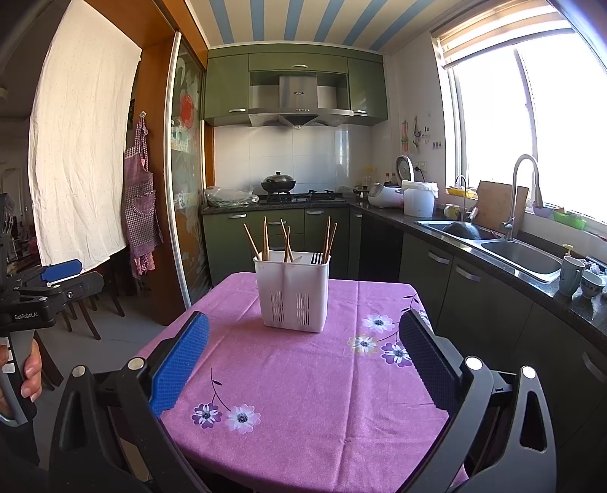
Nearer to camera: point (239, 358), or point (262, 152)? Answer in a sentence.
Weighing point (239, 358) against point (262, 152) for camera distance, the nearer is point (239, 358).
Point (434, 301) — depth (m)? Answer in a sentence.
The camera sees point (434, 301) at a depth of 0.90 metres.
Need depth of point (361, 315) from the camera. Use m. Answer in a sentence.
Measured from the camera, point (361, 315) is 0.52 metres away.
